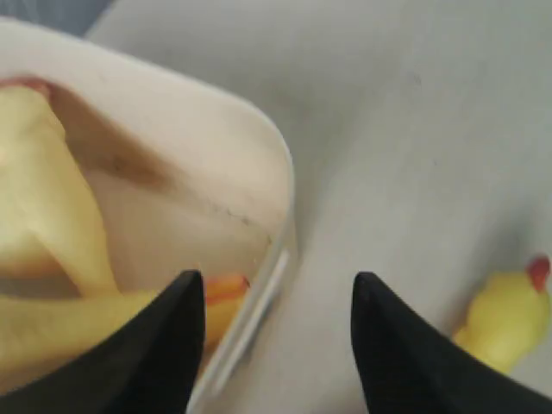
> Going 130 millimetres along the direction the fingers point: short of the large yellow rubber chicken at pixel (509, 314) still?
no
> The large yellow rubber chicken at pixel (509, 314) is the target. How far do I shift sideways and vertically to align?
115 millimetres to the right, 62 millimetres down
